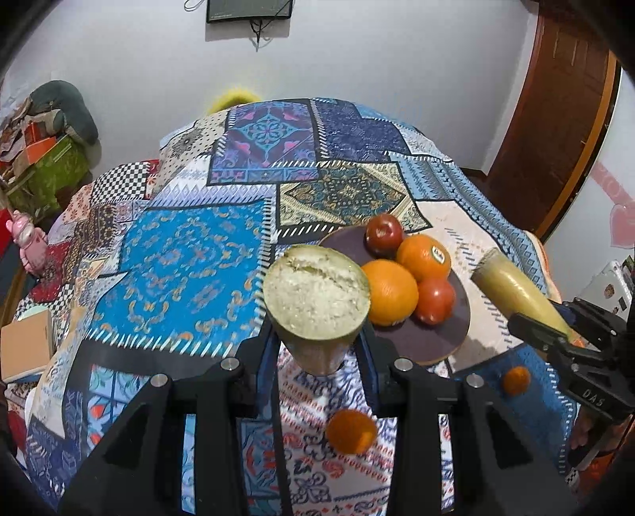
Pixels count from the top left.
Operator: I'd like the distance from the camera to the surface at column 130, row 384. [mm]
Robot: 149 millimetres
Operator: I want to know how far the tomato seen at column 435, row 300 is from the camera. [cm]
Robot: 21.4 centimetres
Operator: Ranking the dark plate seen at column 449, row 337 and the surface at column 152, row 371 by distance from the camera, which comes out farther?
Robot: the dark plate seen at column 449, row 337
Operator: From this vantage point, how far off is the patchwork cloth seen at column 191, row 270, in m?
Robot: 0.247 metres
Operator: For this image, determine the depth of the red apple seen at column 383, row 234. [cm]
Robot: 28.1 centimetres
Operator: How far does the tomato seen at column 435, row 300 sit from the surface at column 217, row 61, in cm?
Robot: 133.1 centimetres
